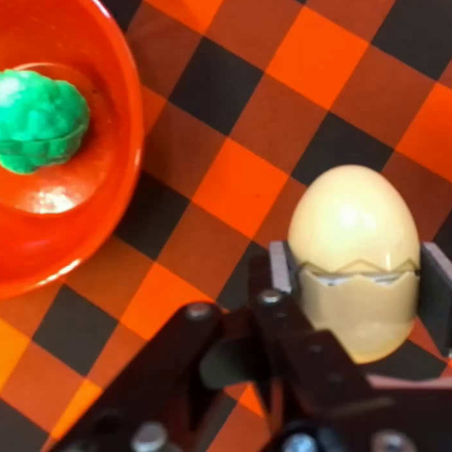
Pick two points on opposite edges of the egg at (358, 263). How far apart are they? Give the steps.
Physical span ≈ 6.5 cm
Edges: (336, 167), (381, 359)
Span in the image = √((381 - 336)² + (359 - 167)²) = 197 px
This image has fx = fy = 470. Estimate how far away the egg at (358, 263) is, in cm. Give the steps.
Depth = focal length × physical span / span in the image = 470 × 6.5 / 197 = 15.5 cm
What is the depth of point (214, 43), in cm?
26.5
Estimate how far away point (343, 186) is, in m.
0.156
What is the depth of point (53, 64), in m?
0.275
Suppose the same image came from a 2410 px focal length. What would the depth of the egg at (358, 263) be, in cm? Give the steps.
Depth = focal length × physical span / span in the image = 2410 × 6.5 / 197 = 79.5 cm
